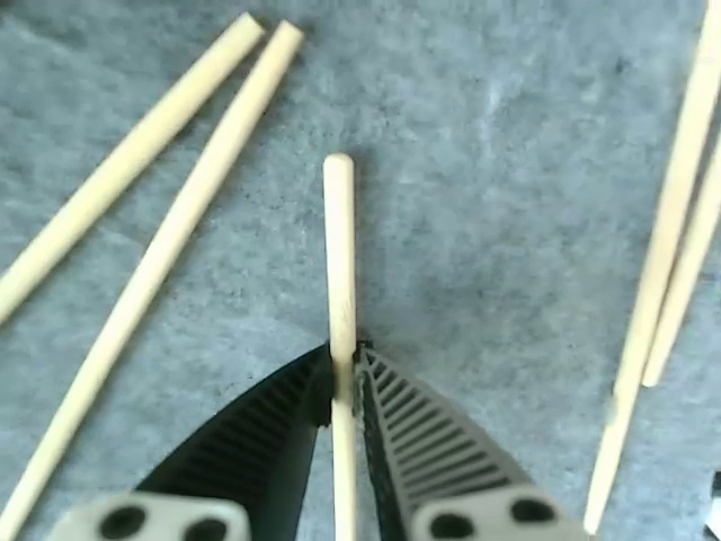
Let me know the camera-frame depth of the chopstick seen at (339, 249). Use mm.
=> Approximately 108mm.
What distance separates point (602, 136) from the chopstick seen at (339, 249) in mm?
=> Approximately 59mm.
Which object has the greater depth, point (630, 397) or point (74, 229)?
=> Point (630, 397).
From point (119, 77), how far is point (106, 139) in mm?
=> Approximately 12mm.
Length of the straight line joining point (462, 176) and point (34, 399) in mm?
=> Approximately 109mm.
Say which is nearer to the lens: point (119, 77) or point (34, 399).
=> Point (119, 77).
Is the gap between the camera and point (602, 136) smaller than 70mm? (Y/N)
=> N.
